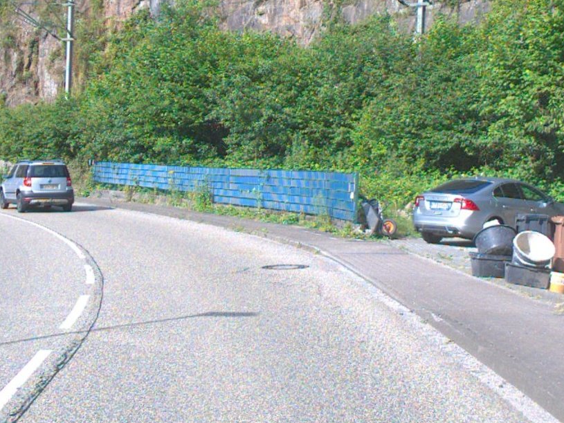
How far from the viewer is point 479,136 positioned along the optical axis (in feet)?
108

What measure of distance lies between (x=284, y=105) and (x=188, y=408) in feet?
102

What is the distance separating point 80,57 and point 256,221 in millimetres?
37043

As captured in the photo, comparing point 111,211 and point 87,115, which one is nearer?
point 111,211

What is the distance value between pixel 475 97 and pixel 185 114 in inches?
466

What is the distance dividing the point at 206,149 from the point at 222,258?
21649 mm

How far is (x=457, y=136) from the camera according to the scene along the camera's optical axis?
3290 centimetres

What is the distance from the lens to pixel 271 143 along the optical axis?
40612 mm

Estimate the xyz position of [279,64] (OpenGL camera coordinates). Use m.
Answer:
(-0.11, 4.88, -38.98)

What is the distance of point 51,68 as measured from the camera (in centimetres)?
6511

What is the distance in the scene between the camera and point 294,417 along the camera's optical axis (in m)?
7.19

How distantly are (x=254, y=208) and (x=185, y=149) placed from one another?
11174 millimetres

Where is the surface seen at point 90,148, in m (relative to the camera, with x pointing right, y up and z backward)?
(-7.71, 2.40, -44.68)

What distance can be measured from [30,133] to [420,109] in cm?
2327

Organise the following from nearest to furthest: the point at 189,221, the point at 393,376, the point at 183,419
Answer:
the point at 183,419, the point at 393,376, the point at 189,221

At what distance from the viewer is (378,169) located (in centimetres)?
3527

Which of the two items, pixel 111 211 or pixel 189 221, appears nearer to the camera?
pixel 189 221

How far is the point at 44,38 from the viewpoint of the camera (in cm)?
6597

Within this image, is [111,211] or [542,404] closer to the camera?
[542,404]

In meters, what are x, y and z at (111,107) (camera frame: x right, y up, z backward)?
(-7.22, 4.20, -47.12)

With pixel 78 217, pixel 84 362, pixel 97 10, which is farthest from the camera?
pixel 97 10

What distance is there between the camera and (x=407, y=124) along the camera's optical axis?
34.0 m

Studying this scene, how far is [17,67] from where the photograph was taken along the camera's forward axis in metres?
66.9
